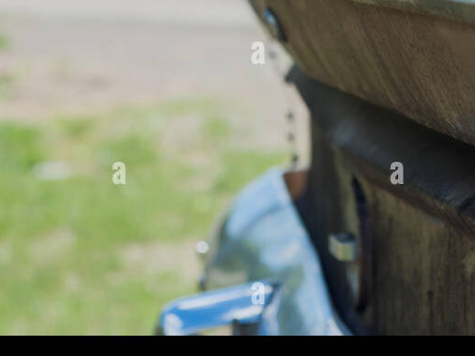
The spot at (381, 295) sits 1.75 metres from the camera.
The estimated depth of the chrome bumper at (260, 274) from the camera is 2.01 metres.
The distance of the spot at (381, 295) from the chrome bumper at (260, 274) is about 0.31 metres.
